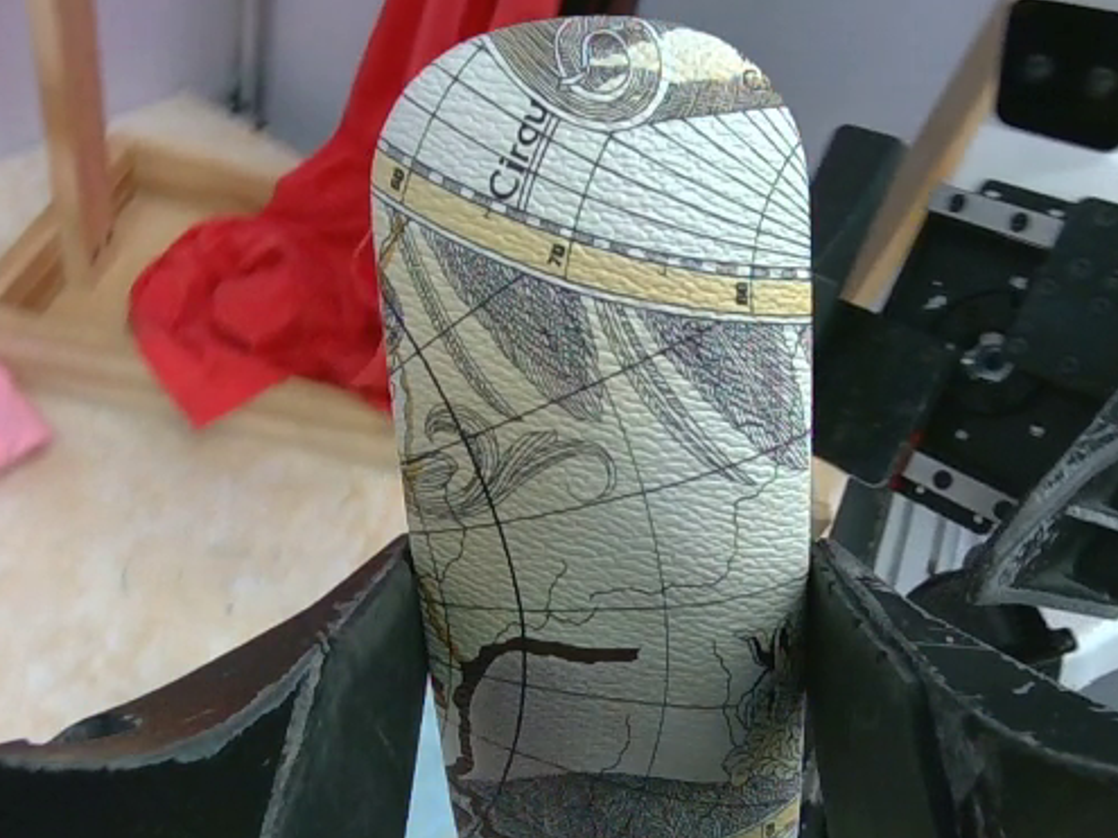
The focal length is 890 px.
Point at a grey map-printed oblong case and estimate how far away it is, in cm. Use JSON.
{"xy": [590, 181], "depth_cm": 11.2}
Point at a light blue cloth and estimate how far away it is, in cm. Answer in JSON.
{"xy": [430, 814], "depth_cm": 44.1}
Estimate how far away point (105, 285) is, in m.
0.61
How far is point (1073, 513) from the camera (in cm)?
20.1
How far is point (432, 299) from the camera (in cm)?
11.7
